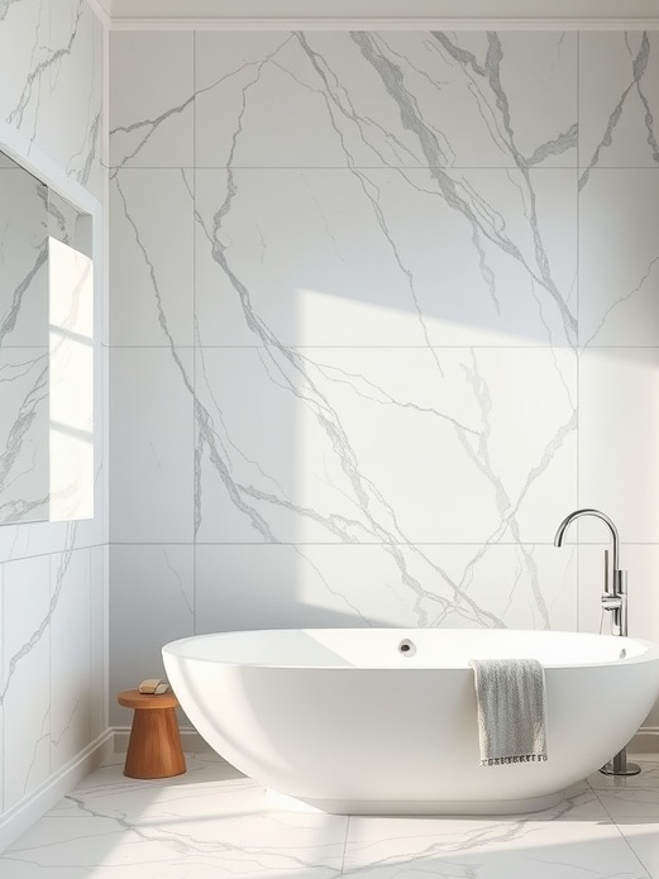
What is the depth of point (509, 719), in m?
3.41
